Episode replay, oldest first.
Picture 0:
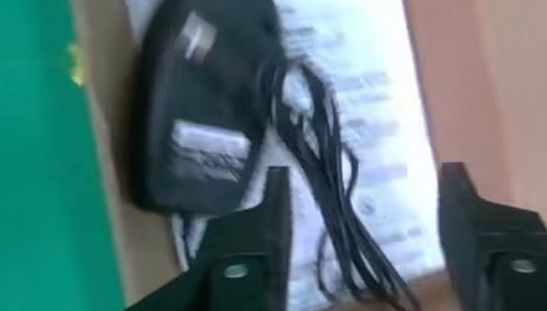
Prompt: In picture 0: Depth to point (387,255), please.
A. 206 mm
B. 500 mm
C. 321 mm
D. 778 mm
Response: C

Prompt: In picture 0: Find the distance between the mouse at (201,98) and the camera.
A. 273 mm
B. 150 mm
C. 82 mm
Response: A

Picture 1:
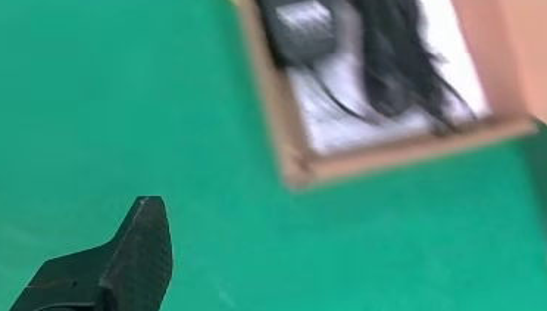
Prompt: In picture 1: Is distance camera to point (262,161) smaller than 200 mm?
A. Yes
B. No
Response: B

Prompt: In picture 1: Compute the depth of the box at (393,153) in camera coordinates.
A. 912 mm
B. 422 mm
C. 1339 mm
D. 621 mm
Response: B

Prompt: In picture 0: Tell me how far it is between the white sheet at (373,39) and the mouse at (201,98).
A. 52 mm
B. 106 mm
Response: B

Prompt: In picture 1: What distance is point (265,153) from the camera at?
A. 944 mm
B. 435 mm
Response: B

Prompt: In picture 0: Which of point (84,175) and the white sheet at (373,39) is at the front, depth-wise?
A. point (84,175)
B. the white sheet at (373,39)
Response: A

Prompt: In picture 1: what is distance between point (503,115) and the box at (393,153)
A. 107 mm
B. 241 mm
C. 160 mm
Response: A

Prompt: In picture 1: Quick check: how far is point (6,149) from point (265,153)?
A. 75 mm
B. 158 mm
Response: B

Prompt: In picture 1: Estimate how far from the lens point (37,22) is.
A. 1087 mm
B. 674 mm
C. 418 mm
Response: C

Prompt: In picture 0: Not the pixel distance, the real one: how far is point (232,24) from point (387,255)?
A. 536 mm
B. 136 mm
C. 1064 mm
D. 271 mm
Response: B

